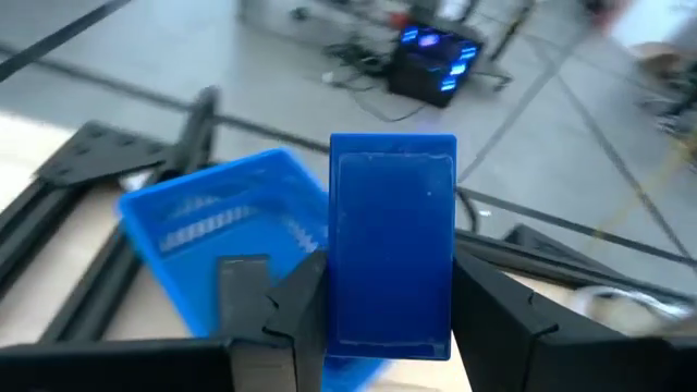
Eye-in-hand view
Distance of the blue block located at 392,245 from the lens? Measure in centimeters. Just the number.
9.3
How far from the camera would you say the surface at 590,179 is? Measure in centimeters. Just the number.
232.9
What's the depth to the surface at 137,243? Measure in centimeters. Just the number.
17.6
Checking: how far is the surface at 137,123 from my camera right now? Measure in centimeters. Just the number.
145.5
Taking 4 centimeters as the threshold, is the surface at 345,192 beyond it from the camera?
yes
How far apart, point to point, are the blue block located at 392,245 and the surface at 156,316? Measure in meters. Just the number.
0.183
